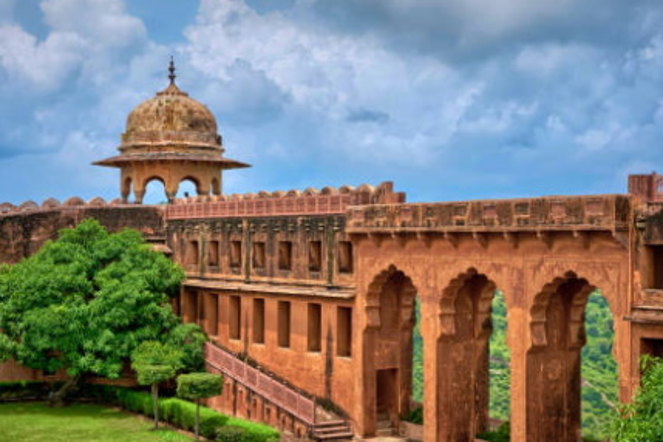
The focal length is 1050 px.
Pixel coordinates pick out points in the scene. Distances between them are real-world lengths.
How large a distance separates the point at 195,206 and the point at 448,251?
15.1 metres

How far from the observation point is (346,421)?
31.4m

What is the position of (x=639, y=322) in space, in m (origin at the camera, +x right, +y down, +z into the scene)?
(6.49, 2.14, 22.21)

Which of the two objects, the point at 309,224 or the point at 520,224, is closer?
the point at 520,224

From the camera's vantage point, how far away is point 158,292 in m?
36.9

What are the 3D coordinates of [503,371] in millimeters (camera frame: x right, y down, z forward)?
(10577, 9294, 64731)

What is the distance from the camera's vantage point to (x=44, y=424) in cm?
3320

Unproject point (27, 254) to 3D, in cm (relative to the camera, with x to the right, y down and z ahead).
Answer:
(-1164, 127, 3987)

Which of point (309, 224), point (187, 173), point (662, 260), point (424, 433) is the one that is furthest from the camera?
point (187, 173)

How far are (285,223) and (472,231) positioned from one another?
32.4 feet

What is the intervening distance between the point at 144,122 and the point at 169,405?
622 inches

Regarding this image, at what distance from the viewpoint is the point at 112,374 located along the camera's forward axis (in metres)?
34.3

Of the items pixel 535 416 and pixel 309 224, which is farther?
pixel 309 224

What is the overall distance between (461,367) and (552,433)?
374cm

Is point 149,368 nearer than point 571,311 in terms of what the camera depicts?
No

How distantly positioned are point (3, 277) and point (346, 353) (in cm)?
1253

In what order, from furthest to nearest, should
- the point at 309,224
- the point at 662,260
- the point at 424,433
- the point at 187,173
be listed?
the point at 187,173 → the point at 309,224 → the point at 424,433 → the point at 662,260

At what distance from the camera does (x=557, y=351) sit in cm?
2595

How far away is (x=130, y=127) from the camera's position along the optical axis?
149ft

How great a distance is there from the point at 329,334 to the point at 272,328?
10.9 feet

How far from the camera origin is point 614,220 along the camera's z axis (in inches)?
884

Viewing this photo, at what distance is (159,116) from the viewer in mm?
44676

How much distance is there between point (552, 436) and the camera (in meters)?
25.6
